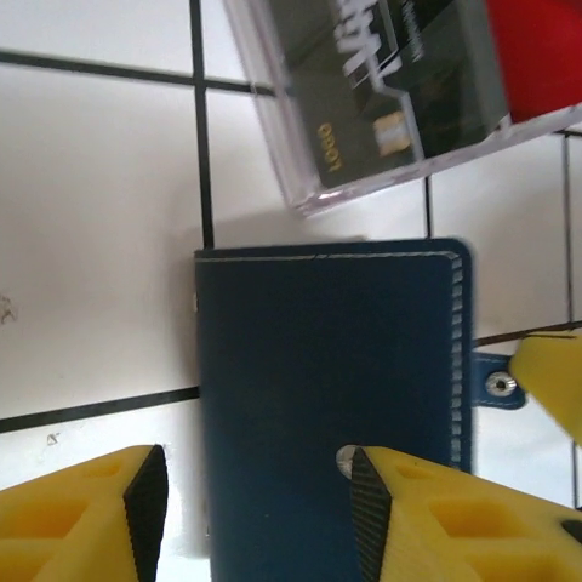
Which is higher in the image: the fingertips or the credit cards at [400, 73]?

the credit cards at [400, 73]

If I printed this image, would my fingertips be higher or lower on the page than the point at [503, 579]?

higher

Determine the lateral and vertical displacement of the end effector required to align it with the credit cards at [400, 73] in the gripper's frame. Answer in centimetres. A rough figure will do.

right: 4 cm, then up: 7 cm

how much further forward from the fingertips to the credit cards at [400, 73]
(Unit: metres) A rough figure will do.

0.09 m

